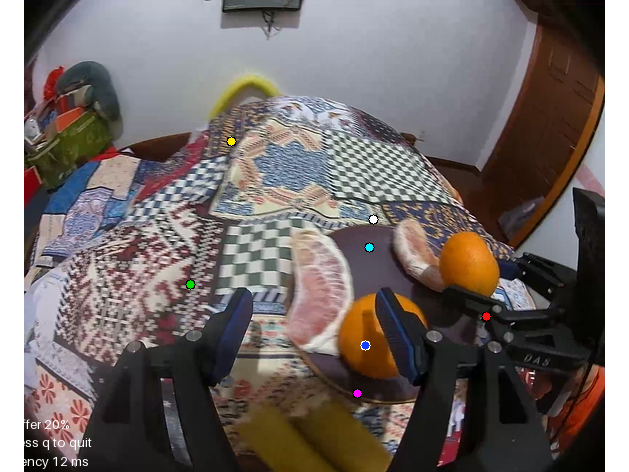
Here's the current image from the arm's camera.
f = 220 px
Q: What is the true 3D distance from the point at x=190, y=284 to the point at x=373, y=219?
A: 253 mm
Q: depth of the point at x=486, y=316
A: 112 mm
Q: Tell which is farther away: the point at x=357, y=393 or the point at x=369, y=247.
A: the point at x=369, y=247
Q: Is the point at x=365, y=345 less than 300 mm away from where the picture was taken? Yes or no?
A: yes
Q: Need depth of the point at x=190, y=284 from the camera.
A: 179 mm
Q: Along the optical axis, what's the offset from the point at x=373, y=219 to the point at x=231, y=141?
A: 78 mm
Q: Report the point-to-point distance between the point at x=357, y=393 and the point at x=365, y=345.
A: 44 mm
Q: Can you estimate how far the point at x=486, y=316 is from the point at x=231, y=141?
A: 469 mm
